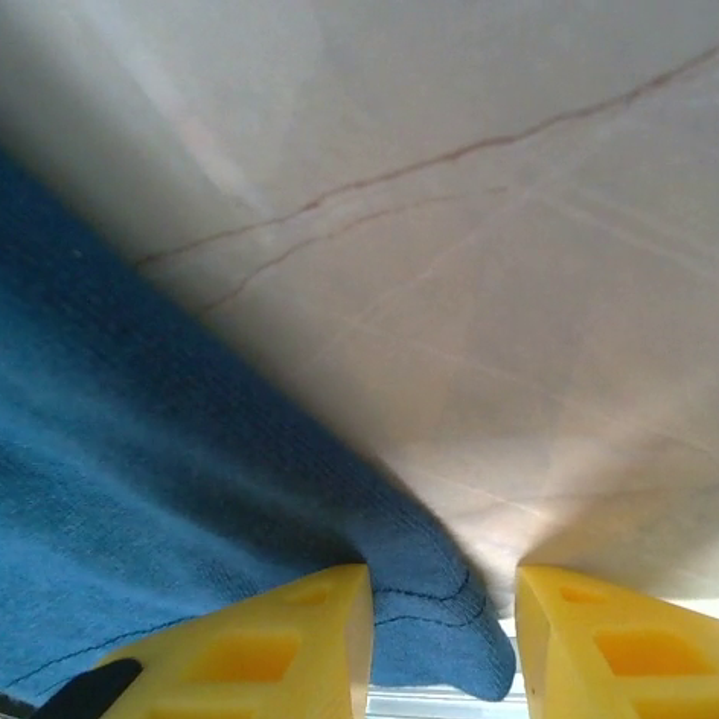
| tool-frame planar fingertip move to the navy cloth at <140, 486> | left: 3.8 cm, up: 2.7 cm |
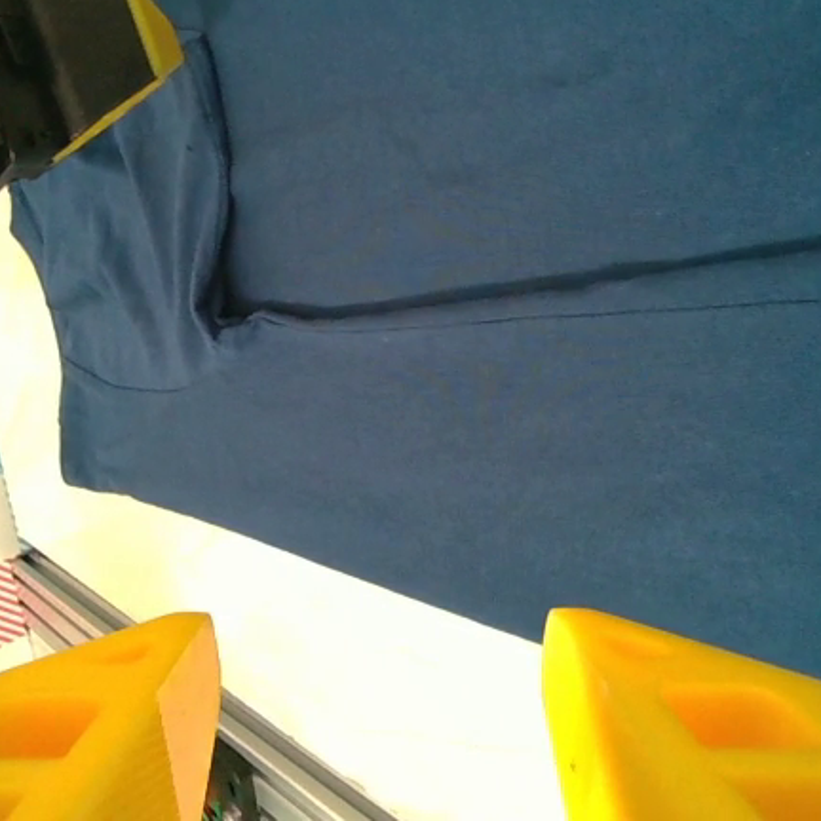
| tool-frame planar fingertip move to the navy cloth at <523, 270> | right: 4.4 cm, up: 0.1 cm |
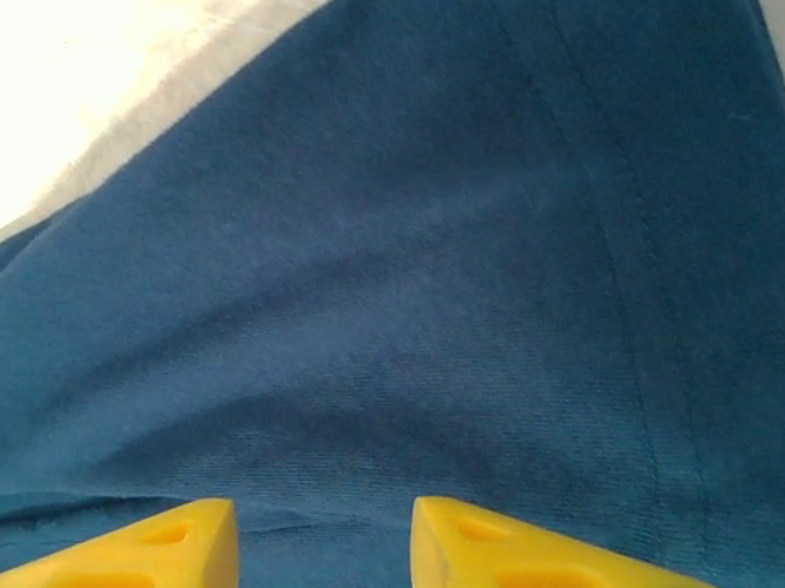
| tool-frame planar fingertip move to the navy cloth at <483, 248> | right: 2.8 cm, up: 2.8 cm |
